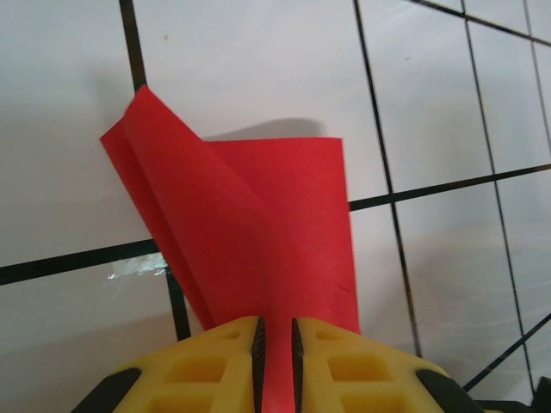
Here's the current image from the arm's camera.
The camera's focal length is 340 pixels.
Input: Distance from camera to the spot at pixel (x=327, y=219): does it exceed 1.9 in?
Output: yes
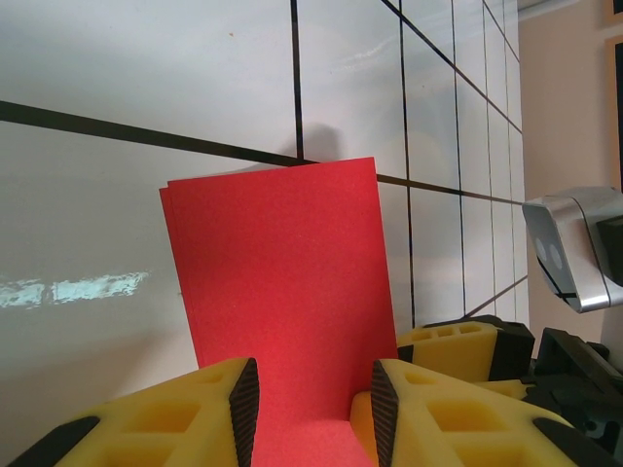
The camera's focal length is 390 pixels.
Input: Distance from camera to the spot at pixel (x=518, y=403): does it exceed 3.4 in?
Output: no
